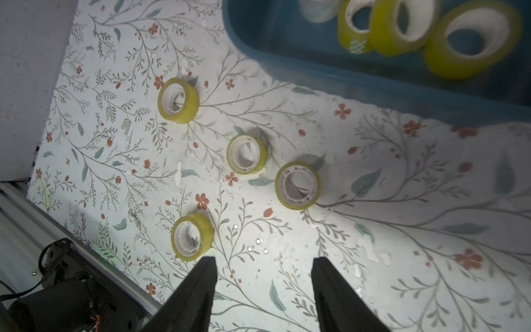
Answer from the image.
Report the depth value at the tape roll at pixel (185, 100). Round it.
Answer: 22 cm
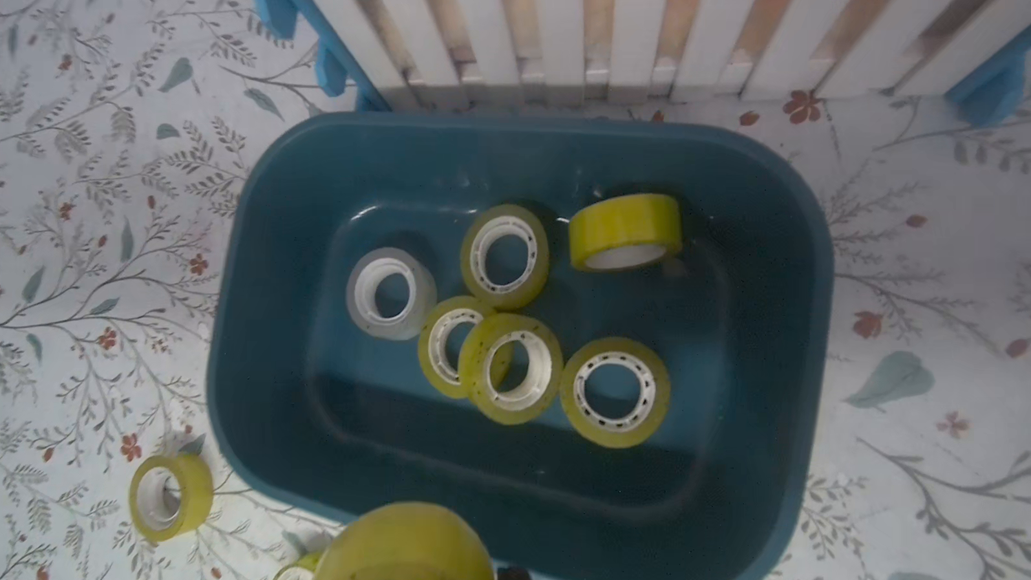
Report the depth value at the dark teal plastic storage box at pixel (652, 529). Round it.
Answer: 20 cm
